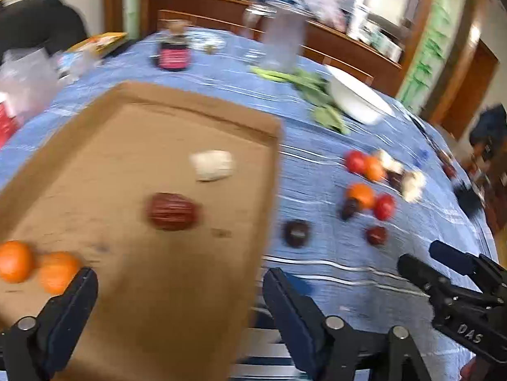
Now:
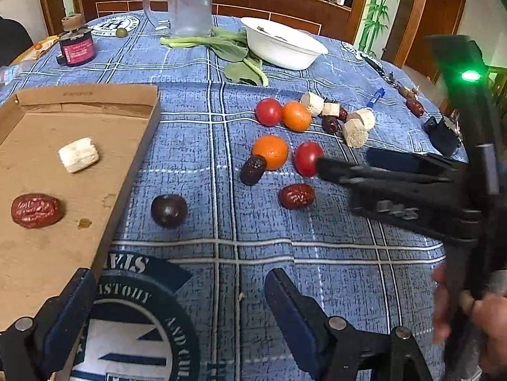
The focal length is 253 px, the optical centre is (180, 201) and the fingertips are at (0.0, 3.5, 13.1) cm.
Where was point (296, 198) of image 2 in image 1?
[375, 237]
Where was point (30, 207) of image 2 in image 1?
[179, 208]
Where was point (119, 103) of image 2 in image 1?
[240, 124]
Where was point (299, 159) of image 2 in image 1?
[379, 206]
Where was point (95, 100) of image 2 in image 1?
[216, 114]
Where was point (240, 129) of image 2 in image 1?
[334, 172]
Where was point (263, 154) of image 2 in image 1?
[358, 198]
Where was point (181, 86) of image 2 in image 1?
[284, 120]
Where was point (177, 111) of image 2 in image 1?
[283, 144]
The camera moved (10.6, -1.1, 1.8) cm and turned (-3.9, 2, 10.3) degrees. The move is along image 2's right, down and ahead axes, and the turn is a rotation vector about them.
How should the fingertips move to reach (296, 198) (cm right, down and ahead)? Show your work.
Same point in image 1: (375, 237)
Lens distortion: too large to triangulate
Estimated depth ~ 19.1 cm
Right of the camera ~ 9.4 cm
Down from the camera ~ -0.3 cm
From the fingertips = (right, down, depth) - fingertips = (9.4, -0.3, 19.1) - (0.0, 3.5, 13.1) = (9.4, -3.8, 6.0) cm
Would closing now pinch that exact spot? no
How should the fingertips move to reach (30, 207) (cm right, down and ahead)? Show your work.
Same point in image 1: (179, 208)
Lens distortion: too large to triangulate
Estimated depth ~ 17.4 cm
Right of the camera ~ -11.8 cm
Down from the camera ~ 0.5 cm
From the fingertips = (right, down, depth) - fingertips = (-11.8, 0.5, 17.4) - (0.0, 3.5, 13.1) = (-11.8, -3.0, 4.3) cm
Would closing now pinch that exact spot? no
